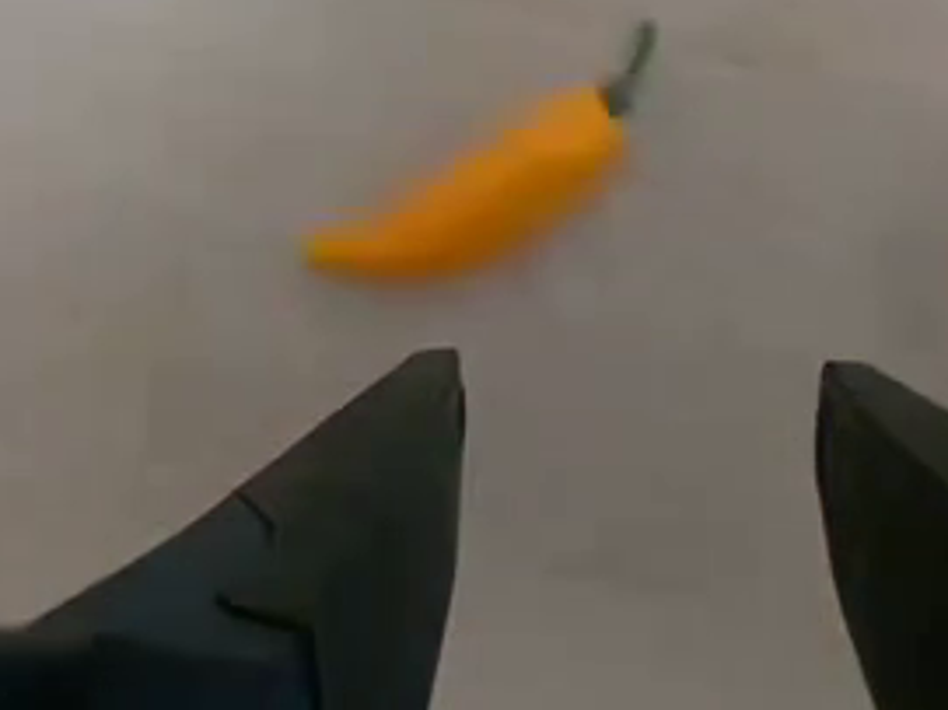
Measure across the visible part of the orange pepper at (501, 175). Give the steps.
Real span ≈ 1.8 cm
Edge pixels: (479, 139), (541, 237)
Span in the image = √((541 − 479)² + (237 − 139)²) = 116 px
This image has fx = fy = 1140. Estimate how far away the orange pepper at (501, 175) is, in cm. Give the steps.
Distance from the camera = focal length × real span ÷ span in the image = 1140 × 1.8 ÷ 116 = 17.7 cm
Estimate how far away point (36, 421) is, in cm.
18.2
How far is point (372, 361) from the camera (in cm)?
18.4
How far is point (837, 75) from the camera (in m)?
0.179
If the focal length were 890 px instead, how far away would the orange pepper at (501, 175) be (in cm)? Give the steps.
Distance from the camera = focal length × real span ÷ span in the image = 890 × 1.8 ÷ 116 = 13.8 cm
